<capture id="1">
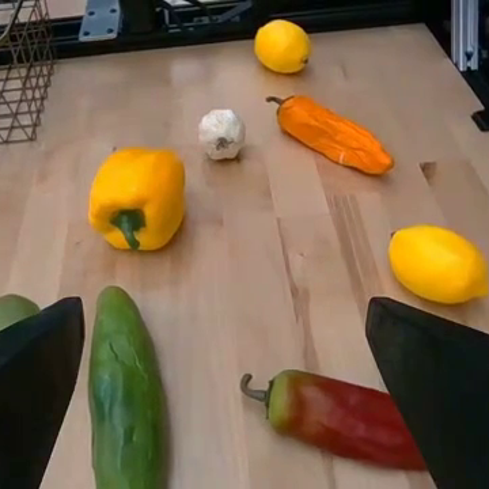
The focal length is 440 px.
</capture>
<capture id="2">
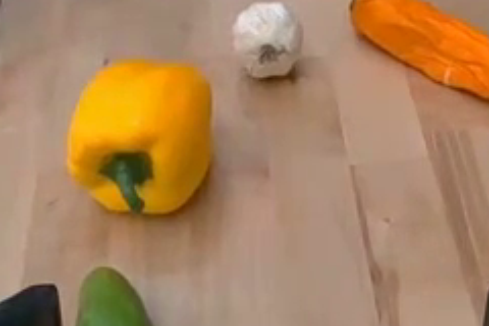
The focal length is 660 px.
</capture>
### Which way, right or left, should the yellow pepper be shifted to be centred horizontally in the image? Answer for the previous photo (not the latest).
right

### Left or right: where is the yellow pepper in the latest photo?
left

